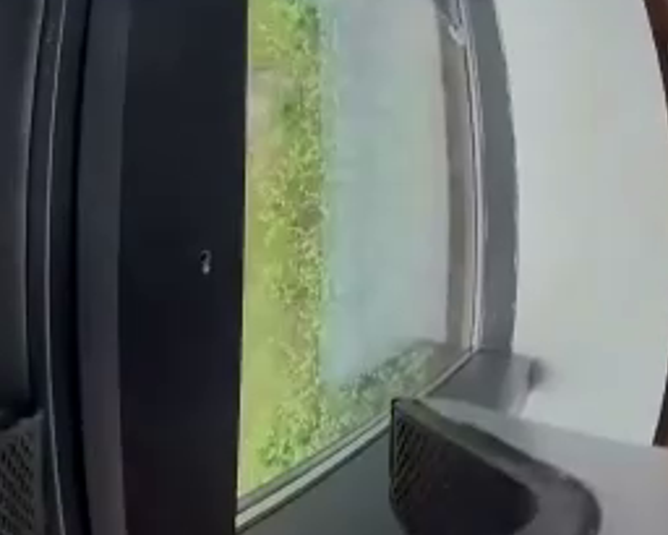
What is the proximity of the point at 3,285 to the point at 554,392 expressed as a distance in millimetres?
927

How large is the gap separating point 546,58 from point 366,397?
2.435 feet

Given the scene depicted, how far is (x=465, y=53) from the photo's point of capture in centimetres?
81.5

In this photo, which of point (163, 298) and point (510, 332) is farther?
point (510, 332)

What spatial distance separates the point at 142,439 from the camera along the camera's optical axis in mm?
113

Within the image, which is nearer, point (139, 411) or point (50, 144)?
point (50, 144)

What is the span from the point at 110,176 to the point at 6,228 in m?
0.03

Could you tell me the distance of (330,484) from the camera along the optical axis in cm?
35.7

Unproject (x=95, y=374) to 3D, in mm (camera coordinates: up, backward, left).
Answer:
(-34, -102, 69)

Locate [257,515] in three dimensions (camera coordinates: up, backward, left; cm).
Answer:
(-20.1, -29.2, 5.2)

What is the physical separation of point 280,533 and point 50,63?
0.33 metres

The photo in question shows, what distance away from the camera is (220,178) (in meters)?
0.14

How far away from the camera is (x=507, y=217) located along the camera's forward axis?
82.0cm

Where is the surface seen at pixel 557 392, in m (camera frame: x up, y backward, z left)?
(-0.255, -0.789, -0.457)

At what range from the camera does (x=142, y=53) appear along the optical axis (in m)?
0.11

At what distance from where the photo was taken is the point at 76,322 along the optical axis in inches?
3.88

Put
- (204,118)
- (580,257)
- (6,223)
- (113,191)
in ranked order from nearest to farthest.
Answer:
(6,223) → (113,191) → (204,118) → (580,257)

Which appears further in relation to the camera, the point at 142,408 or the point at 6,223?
the point at 142,408

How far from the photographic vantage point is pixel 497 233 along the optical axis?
0.83 meters

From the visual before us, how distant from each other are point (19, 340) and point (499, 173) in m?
0.88

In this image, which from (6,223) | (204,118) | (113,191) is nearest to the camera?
(6,223)

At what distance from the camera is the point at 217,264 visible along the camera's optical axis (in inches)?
5.58

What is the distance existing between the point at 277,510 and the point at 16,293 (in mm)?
306
